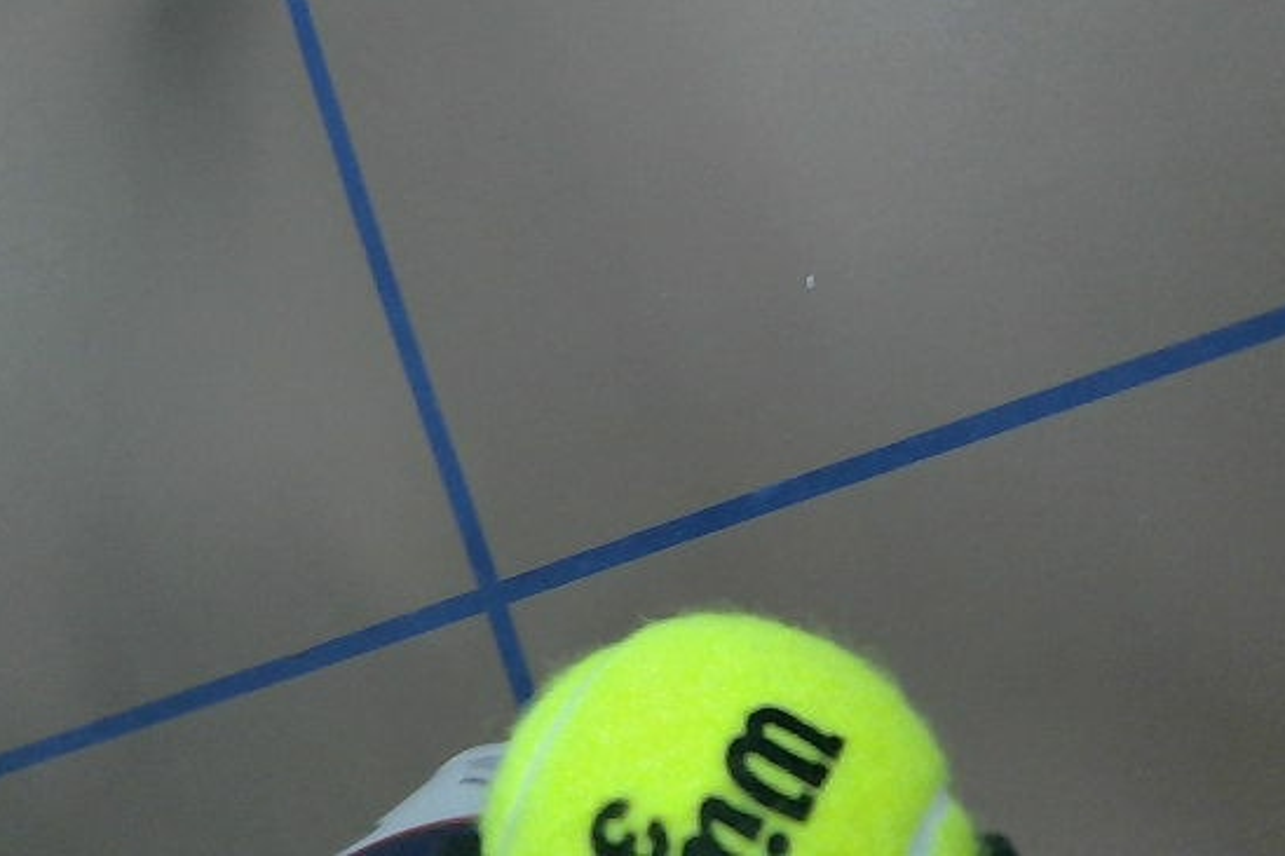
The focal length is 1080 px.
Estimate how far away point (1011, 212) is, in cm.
42.2
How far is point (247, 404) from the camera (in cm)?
49.7
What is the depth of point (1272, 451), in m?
0.389
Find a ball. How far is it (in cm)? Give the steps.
Location: (714, 732)
Opposite edges: (512, 735), (932, 735)
Size in pixels = 932 - 512 = 420 px
Physical size ≈ 5.1 cm
Depth = focal length · physical size / size in pixels = 1080 · 5.1 / 420 = 13.1 cm
